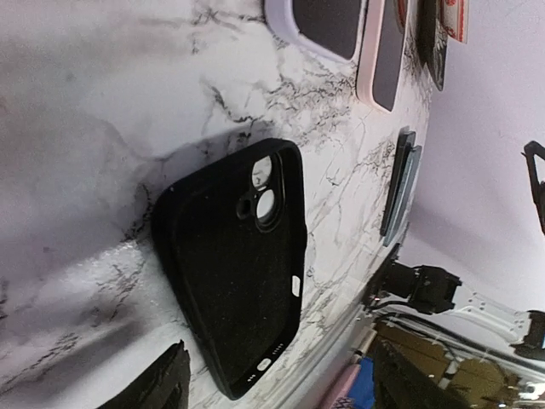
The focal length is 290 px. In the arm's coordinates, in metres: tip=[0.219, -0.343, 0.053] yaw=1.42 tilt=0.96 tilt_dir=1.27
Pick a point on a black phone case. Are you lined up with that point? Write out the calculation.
Black phone case: pixel (233, 266)
Where the gripper would land if lowered vertically: (204, 311)
Error right in the image ≈ 0.022 m
Error up in the image ≈ 0.008 m
Image right, in the arm's axes = (cos(yaw), sin(yaw)) = (cos(1.42), sin(1.42)) = (0.150, 0.989)
Image up, in the arm's axes = (-sin(yaw), cos(yaw)) = (-0.989, 0.150)
Move = error right * image right + error up * image up = 0.022 * (0.150, 0.989) + 0.008 * (-0.989, 0.150) = (-0.005, 0.023) m
Goal = tip + move = (0.219, -0.343) + (-0.005, 0.023) = (0.214, -0.320) m
Distance to move = sqrt((-0.005)^2 + 0.023^2) = 0.024 m
Lined up (within 0.02 m)? 0.024 >= 0.02, so no
